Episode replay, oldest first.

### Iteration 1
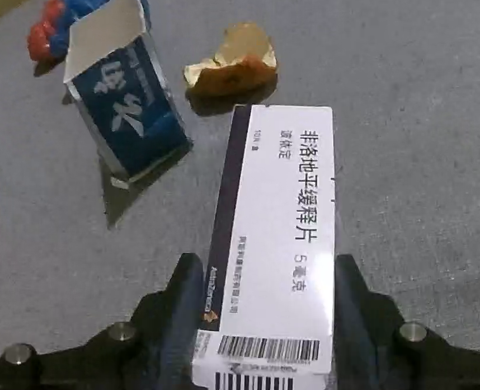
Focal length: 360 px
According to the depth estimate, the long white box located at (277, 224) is 4.9 inches from the camera.
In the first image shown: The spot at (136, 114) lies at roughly 5.7 inches from the camera.

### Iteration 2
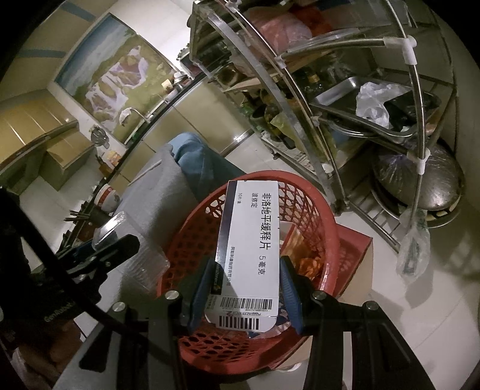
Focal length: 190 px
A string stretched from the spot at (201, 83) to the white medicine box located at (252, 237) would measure 64.4 inches.
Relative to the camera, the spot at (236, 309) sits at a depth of 3.7 inches.
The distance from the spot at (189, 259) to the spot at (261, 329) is 8.0 inches.
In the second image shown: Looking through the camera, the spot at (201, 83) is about 50.0 inches away.

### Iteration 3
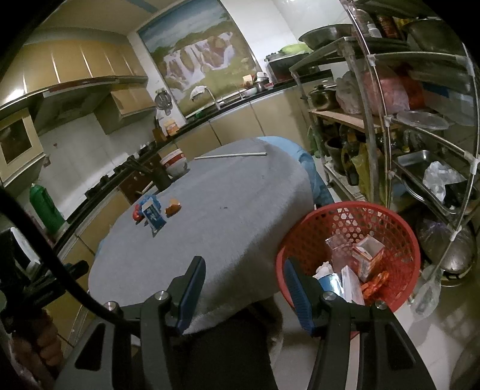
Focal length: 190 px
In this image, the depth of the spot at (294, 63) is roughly 50.9 inches.
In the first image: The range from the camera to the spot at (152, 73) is 5.5 inches.
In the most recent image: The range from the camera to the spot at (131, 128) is 70.1 inches.
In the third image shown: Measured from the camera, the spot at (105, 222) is 30.3 inches away.
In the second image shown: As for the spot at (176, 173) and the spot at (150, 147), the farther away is the spot at (150, 147).
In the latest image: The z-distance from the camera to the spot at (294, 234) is 12.4 inches.
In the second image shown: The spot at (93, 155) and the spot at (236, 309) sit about 101.3 inches from each other.
